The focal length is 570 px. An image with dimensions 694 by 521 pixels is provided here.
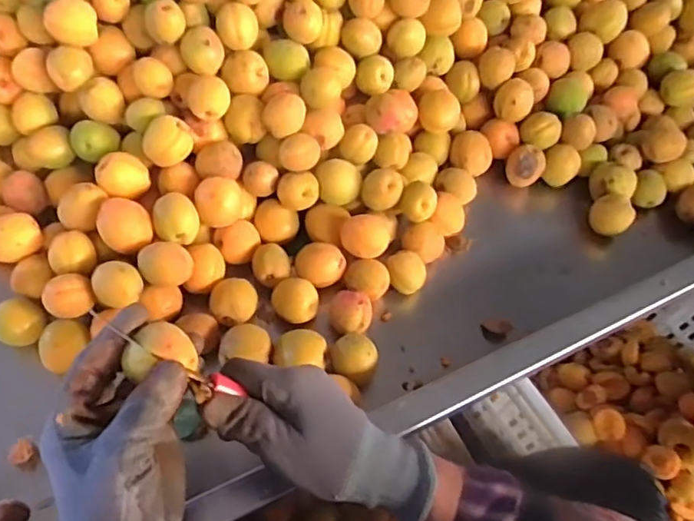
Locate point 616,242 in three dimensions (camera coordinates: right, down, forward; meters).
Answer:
(0.296, -0.020, 0.644)

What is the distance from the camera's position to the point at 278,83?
558mm

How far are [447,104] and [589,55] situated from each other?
0.626 feet

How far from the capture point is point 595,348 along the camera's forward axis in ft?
2.909

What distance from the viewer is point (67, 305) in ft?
1.508

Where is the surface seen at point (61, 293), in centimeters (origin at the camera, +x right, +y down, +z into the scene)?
(-23.4, 2.7, 45.8)

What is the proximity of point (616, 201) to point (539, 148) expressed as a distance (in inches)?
3.79

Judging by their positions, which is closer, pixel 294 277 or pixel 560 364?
pixel 294 277

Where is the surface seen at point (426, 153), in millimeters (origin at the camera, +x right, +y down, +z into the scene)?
(85, -116, 622)

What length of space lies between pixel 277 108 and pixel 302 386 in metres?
0.282

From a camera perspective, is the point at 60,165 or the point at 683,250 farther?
the point at 683,250

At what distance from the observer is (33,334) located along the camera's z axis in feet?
1.544

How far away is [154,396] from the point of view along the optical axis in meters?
0.302

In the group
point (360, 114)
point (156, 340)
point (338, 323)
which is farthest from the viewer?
point (360, 114)

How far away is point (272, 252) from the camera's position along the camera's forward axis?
52.9 cm

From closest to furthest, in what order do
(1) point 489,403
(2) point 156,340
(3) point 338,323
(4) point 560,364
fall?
1. (2) point 156,340
2. (3) point 338,323
3. (1) point 489,403
4. (4) point 560,364

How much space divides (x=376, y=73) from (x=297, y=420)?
0.387m

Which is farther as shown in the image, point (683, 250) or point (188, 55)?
point (683, 250)

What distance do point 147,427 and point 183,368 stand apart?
37 millimetres

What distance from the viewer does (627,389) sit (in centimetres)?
81.5

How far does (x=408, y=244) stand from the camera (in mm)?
556

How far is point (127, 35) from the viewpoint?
21.70 inches

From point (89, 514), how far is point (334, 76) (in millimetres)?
426
